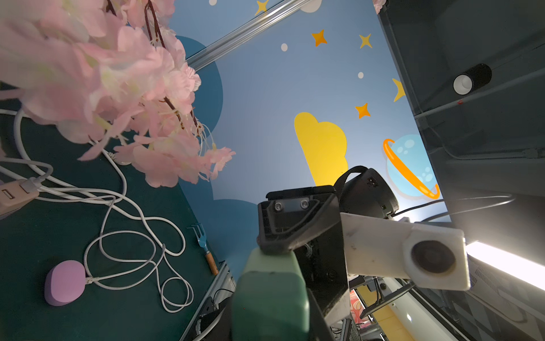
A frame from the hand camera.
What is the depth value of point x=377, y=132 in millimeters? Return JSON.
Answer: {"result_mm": 760}
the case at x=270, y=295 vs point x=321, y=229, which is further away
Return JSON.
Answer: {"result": "point x=321, y=229"}
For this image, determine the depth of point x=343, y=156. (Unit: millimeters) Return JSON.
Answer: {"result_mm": 767}
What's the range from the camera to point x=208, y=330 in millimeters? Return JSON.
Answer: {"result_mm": 468}
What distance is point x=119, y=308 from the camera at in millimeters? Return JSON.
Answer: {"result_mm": 339}
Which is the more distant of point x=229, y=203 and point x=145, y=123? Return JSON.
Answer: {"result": "point x=229, y=203"}
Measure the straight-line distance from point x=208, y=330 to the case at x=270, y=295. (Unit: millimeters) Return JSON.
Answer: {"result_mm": 548}
